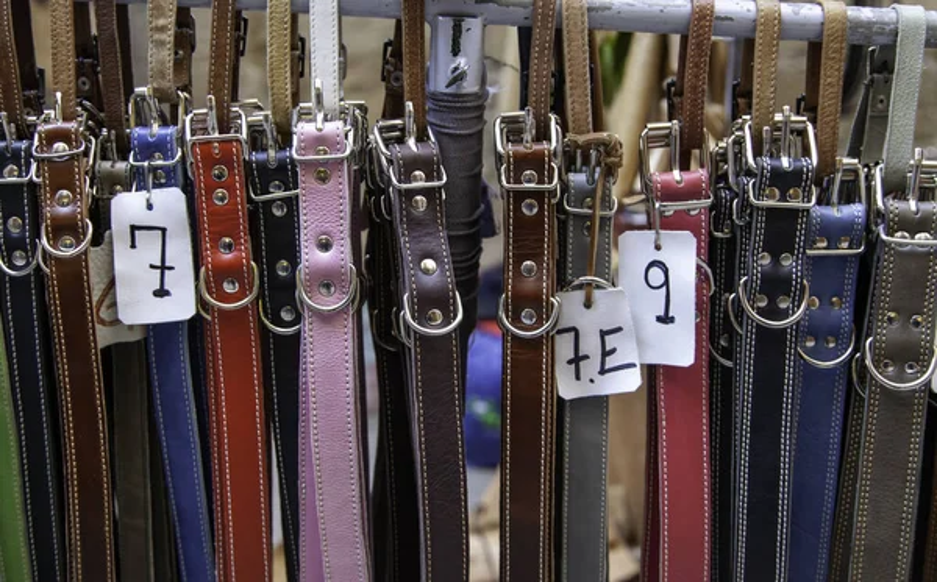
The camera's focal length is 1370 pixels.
how far away is the metal buckle at column 527, row 138 from the camera in this shot
A. 651 millimetres B. 346 millimetres C. 1222 millimetres
A
How far away does the paper price tag at column 153, row 256 sit from the point where this was shot?
A. 1408 millimetres B. 299 millimetres C. 649 millimetres D. 138 millimetres
C
What distance is pixel column 461, row 113 from the camera at?
A. 1186 millimetres B. 385 millimetres C. 676 millimetres
C
Length of the straight line joining the metal buckle at column 527, row 138 and the paper price tag at column 153, row 256?
A. 186 millimetres B. 323 millimetres
A
For this image, determine the depth of pixel column 742, row 367.
A. 156 millimetres B. 677 millimetres C. 325 millimetres
B
Estimate depth: pixel column 309, row 412.
A. 402 millimetres B. 646 millimetres
B
How far away from the viewer does pixel column 322, row 106 sit?
A. 649 millimetres B. 266 millimetres C. 416 millimetres
A
